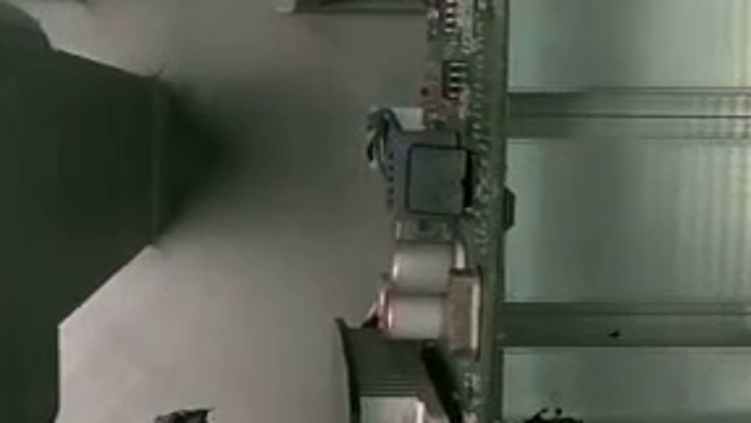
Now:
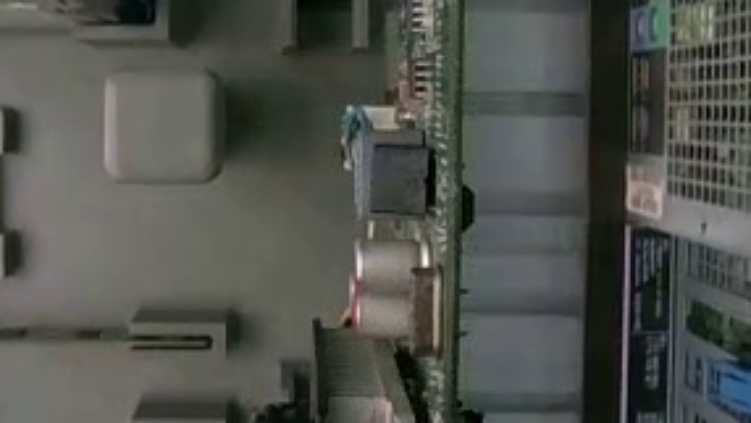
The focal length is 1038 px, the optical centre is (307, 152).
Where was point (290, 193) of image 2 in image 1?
[307, 305]
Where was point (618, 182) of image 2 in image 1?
out of view
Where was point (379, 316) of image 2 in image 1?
moved
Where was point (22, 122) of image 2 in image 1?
out of view
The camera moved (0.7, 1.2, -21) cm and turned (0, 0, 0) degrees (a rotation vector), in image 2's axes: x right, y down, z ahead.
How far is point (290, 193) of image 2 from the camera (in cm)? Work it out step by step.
In image 1: (307, 305)
Lens distortion: small
Without the rotation = (307, 305) rotated by (0, 0, 0) degrees = (307, 305)
Parallax in y = 305 - 193 = 112 px
Pixels from centre = 305 - 152 = 153 px
Depth = (focal length * move down - pixels from centre * move ahead) / parallax = (1038 * 1.2 - 153 * (-21)) / 112 = (1245.6 - (-3213)) / 112 = 4458.6 / 112 = 39.8 cm
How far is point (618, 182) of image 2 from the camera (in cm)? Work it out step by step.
In image 1: out of view, so can't triangulate
Depth by eye ≈ 39.0 cm
